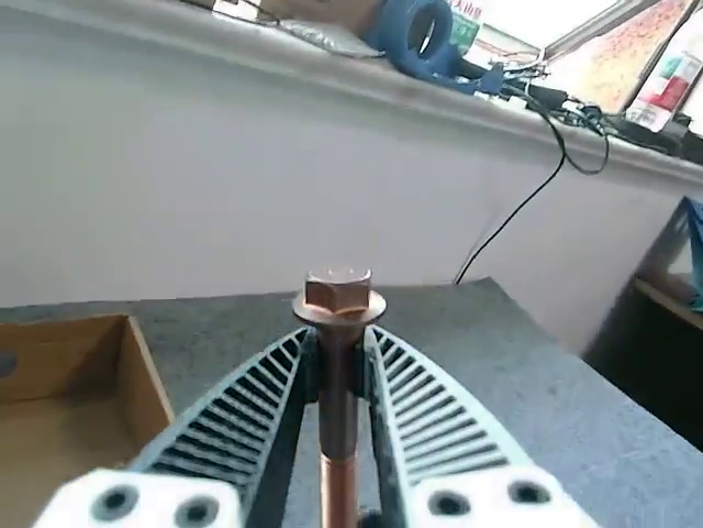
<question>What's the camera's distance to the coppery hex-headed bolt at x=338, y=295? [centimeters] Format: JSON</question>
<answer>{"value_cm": 11.5}</answer>
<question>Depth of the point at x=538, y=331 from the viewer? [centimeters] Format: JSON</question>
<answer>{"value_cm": 74.3}</answer>
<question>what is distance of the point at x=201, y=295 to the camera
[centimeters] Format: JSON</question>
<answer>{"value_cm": 51.9}</answer>
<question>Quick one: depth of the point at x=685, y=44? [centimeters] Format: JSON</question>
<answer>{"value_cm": 85.6}</answer>
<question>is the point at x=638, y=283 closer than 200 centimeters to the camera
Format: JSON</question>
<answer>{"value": true}</answer>
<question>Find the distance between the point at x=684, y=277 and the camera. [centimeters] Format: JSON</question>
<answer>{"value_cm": 112.9}</answer>
